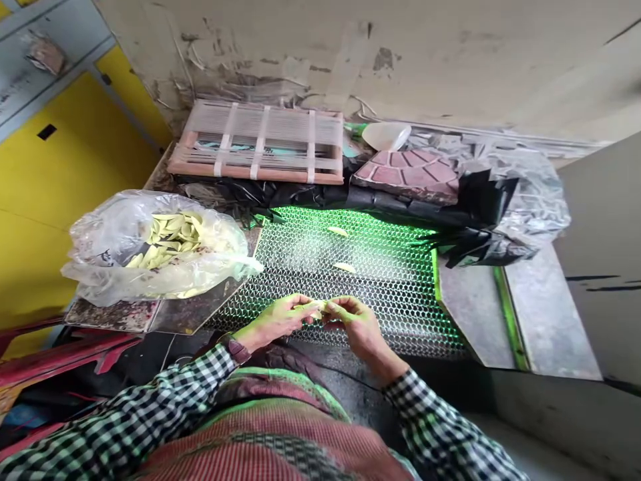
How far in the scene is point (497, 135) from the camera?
0.512 metres

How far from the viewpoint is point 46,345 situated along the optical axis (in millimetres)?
834

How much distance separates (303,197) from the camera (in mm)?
388

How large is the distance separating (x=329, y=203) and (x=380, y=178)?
0.105m

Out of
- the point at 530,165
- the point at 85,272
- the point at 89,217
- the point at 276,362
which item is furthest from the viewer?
the point at 530,165

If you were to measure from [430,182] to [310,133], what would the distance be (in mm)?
255

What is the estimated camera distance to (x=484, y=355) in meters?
0.461

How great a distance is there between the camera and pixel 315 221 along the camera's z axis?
1.823 feet

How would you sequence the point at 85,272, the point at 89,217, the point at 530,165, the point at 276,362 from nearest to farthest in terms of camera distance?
the point at 85,272 < the point at 89,217 < the point at 276,362 < the point at 530,165

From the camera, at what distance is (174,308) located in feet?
1.225

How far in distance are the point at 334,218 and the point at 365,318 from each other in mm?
329

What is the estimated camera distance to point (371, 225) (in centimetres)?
58.7

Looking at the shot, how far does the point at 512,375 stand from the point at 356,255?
109.5 centimetres

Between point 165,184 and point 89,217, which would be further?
point 165,184

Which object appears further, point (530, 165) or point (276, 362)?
point (530, 165)

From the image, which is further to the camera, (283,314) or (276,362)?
(276,362)

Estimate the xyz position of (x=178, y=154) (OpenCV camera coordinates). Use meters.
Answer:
(-0.240, -0.192, 0.330)

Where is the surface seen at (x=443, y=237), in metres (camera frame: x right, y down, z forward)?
(0.250, -0.008, 0.479)

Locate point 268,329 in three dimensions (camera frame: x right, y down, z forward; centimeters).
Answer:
(-8.2, 18.2, 31.2)

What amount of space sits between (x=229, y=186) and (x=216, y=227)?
10.5 centimetres

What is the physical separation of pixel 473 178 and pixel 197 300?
59.9 cm

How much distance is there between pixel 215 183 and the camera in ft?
1.171

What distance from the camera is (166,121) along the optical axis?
0.469m
